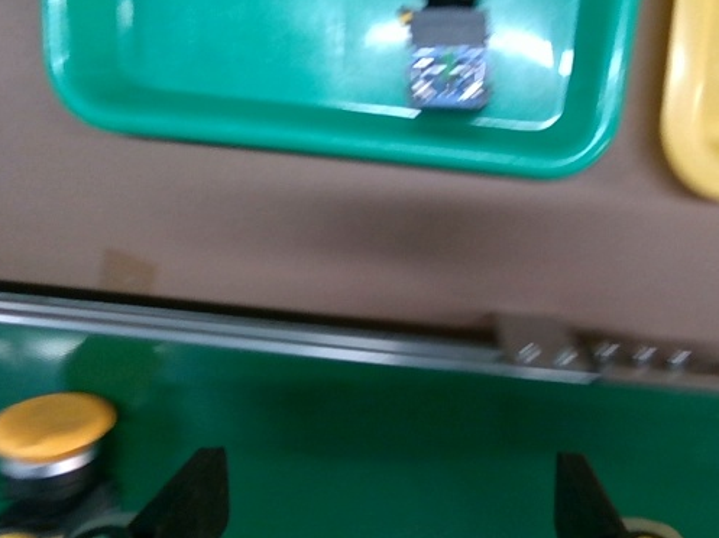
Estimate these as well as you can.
What is the full left/right, up/down, forward/back move of the jaws toward the green tray at [248, 29]? The green tray at [248, 29] is 2.9 inches left, 6.2 inches up and 4.5 inches forward.
From the tips of the fingers, how far forward along the approach axis is the yellow button at [48, 427]? 2.0 inches from the fingertips.
hmm, the yellow button at [48, 427]... left of my hand or right? Confirmed: left.
